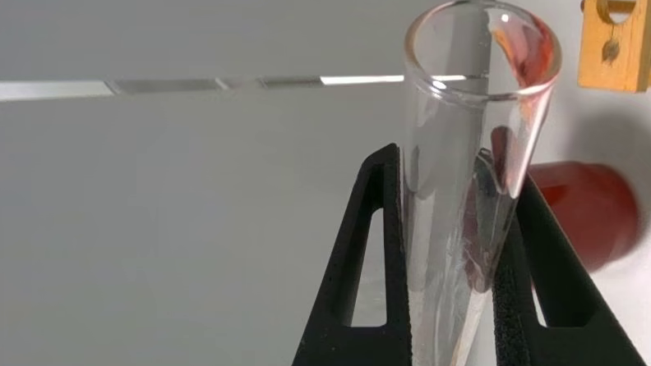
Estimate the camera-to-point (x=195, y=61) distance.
380 millimetres
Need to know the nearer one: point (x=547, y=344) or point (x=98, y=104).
point (x=547, y=344)
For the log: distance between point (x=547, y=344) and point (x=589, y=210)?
261 millimetres
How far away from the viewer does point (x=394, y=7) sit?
417 millimetres
